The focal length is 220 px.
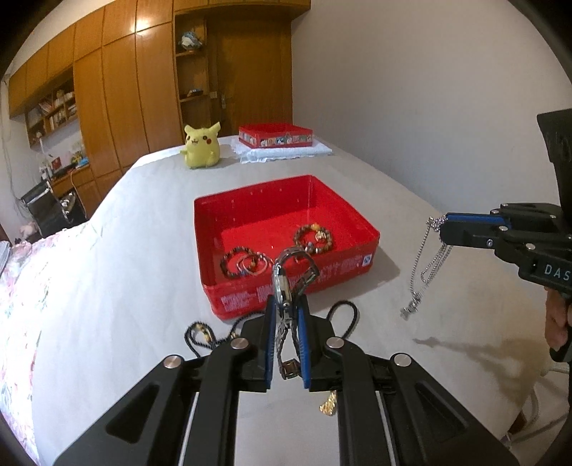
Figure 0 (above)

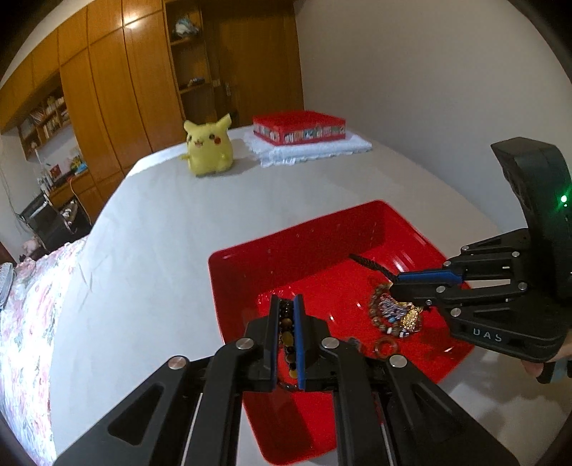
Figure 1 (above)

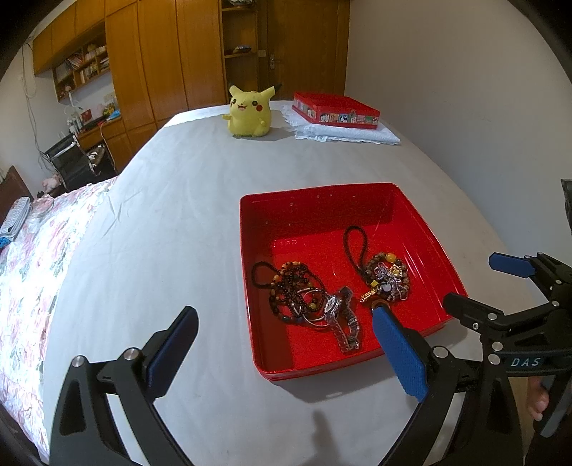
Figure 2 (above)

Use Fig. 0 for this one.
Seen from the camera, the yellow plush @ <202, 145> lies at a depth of 24.9 in.
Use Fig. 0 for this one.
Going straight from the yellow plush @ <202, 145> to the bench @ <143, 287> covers 20.3 in.
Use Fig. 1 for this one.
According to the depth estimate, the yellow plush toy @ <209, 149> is 19.1 in from the camera.
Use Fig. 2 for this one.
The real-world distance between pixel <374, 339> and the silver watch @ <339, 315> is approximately 2.1 in.
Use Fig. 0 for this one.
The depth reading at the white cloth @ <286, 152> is 29.0 in.
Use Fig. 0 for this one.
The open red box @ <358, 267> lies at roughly 12.2 in from the camera.
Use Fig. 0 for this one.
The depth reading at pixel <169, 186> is 23.3 in.
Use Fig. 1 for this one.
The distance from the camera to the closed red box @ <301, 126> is 22.3 in.
